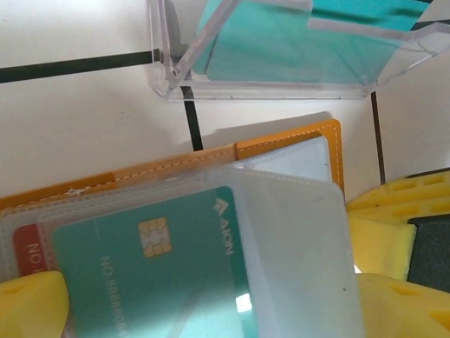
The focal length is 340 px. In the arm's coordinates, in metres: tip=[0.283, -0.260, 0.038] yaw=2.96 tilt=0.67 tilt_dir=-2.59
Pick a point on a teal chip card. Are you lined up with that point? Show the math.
Teal chip card: pixel (161, 301)
Going straight down, the gripper lands at: (199, 283)
Gap right in the image ≈ -0.010 m
Gap up in the image ≈ -0.005 m
Image right, in the arm's axes = (cos(yaw), sin(yaw)) = (cos(2.96), sin(2.96)) = (-0.984, 0.181)
Image up, in the arm's axes = (-sin(yaw), cos(yaw)) = (-0.181, -0.984)
Move = gap right × image right + gap up × image up = -0.010 × (-0.984, 0.181) + (-0.005) × (-0.181, -0.984) = (0.011, 0.003) m
Target = tip + move = (0.283, -0.260) + (0.011, 0.003) = (0.294, -0.257) m
Length of the move = √(0.011² + 0.003²) = 0.011 m
Lined up (within 0.02 m)? 0.011 < 0.02, so yes
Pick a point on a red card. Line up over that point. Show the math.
Red card: pixel (27, 253)
Going straight down, the gripper lands at: (199, 283)
Gap right in the image ≈ -0.044 m
Gap up in the image ≈ 0.010 m
Image right, in the arm's axes = (cos(yaw), sin(yaw)) = (cos(2.96), sin(2.96)) = (-0.984, 0.181)
Image up, in the arm's axes = (-sin(yaw), cos(yaw)) = (-0.181, -0.984)
Move = gap right × image right + gap up × image up = -0.044 × (-0.984, 0.181) + 0.010 × (-0.181, -0.984) = (0.041, -0.018) m
Target = tip + move = (0.283, -0.260) + (0.041, -0.018) = (0.324, -0.278) m
Length of the move = √(0.041² + (-0.018)²) = 0.045 m
Lined up to begin with (within 0.02 m)? 0.045 ≥ 0.02, so no
